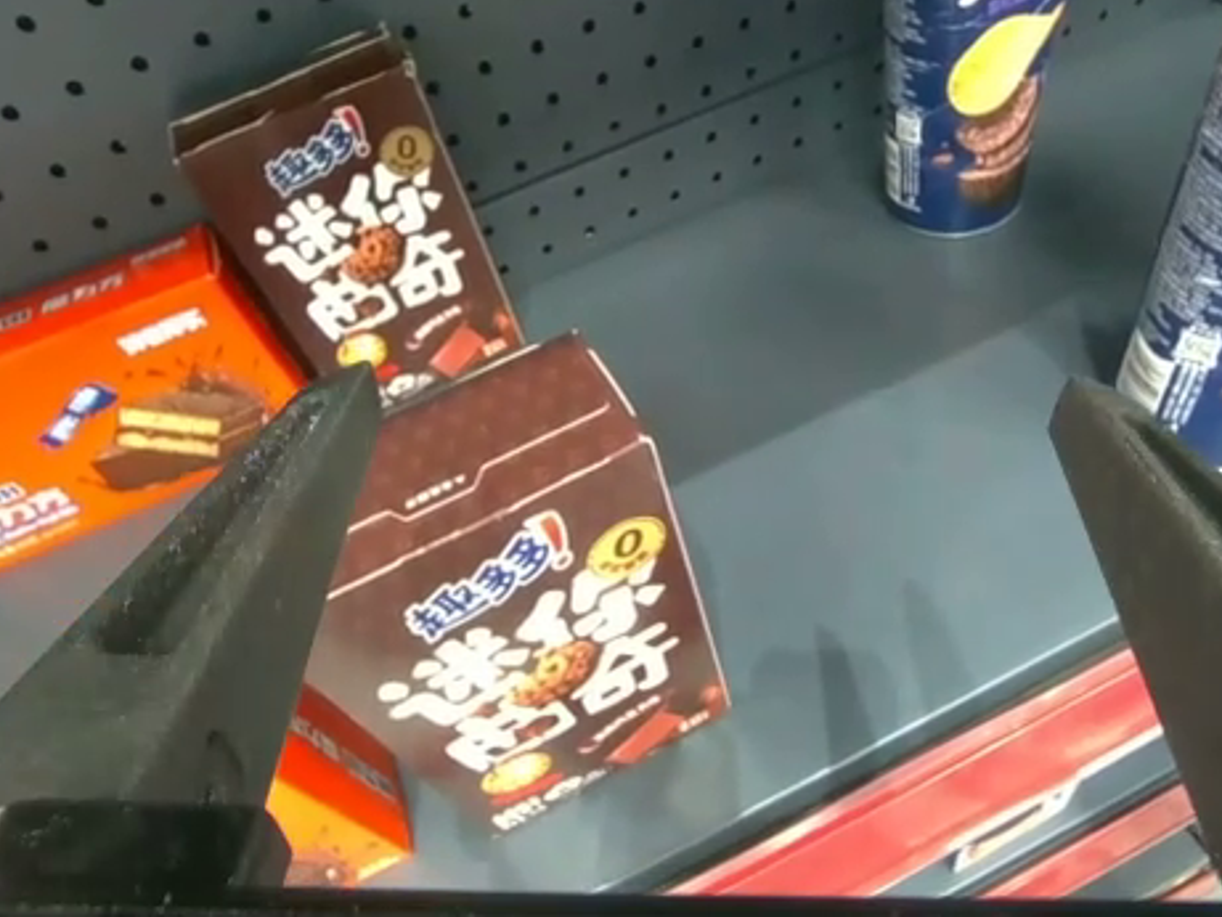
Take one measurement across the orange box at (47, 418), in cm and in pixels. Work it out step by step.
Real span ≈ 10.8 cm
Endpoints: (3, 306), (90, 528)
Apparent span = √((90 - 3)² + (528 - 306)²) = 238 px
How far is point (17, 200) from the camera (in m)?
0.34
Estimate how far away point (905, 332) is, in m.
0.40
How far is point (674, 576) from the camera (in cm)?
22.6
